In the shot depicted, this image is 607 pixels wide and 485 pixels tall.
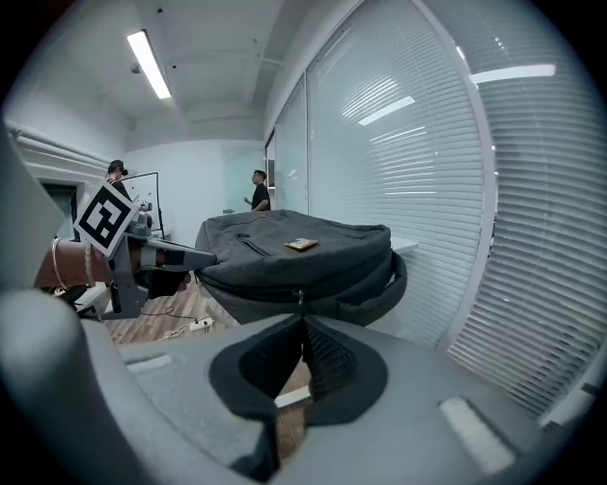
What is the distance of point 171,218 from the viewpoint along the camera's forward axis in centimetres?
240.6

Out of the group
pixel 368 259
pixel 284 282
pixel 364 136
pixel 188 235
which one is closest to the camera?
pixel 284 282

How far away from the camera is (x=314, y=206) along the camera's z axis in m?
1.184

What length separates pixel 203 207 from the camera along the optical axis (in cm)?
265.4

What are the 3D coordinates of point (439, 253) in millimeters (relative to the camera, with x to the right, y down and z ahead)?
(473, 37, 399)

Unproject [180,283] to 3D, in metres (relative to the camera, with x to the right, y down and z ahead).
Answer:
(-0.192, 0.065, 0.185)

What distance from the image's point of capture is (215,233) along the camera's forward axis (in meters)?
0.321

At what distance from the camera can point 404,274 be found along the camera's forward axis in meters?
0.157

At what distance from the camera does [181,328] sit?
104.4 cm

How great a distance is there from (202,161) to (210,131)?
69.9 centimetres

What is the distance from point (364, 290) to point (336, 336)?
0.251ft

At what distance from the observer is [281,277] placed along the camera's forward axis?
0.121 m

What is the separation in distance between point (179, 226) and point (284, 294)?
11.608 feet

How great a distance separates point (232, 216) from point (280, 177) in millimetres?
1815

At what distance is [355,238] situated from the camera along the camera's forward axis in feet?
0.906

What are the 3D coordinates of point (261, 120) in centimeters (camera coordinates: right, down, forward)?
(-97.3, -280.4, 269.5)

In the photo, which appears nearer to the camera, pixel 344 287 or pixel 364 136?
pixel 344 287

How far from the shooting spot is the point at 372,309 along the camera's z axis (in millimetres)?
130

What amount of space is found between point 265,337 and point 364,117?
94.0 cm

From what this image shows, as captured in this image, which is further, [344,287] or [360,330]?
[344,287]

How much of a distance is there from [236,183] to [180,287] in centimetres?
320.1

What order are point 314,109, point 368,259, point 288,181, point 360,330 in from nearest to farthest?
point 360,330 → point 368,259 → point 314,109 → point 288,181

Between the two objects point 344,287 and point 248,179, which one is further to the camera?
point 248,179
